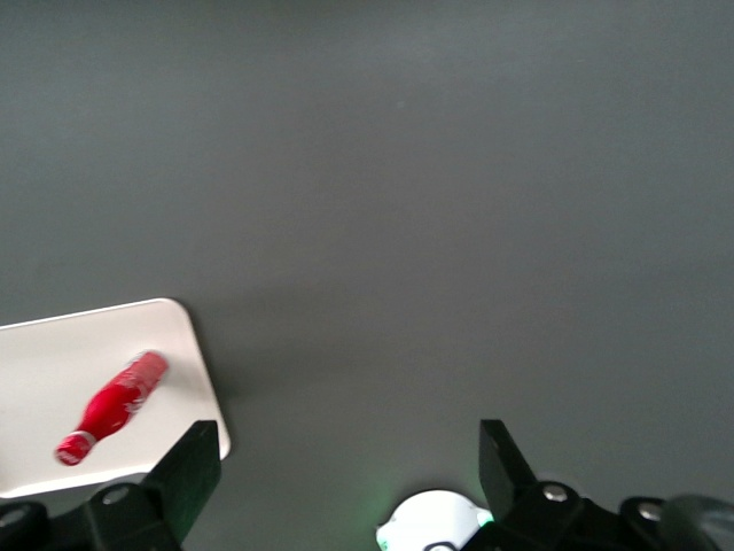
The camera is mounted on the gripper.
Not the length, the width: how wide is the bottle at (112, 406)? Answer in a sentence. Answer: In reality, the bottle at (112, 406) is 4.6 centimeters wide.
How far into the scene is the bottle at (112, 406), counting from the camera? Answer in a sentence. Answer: Looking through the camera, the bottle at (112, 406) is about 48.2 centimeters away.
